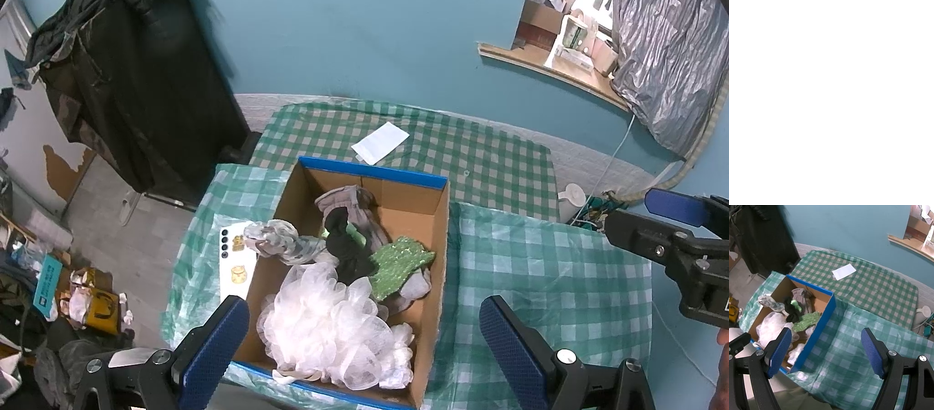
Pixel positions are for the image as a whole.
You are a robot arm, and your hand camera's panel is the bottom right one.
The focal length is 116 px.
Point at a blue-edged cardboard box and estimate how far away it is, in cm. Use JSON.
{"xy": [825, 313], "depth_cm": 38.3}
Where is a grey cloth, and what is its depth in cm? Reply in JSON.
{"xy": [800, 295], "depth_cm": 46.5}
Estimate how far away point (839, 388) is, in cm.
32.6
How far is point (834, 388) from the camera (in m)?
0.328
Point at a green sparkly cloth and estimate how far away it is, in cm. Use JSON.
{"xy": [806, 322], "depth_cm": 39.9}
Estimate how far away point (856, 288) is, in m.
0.883
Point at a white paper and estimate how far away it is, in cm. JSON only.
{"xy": [844, 272], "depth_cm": 98.0}
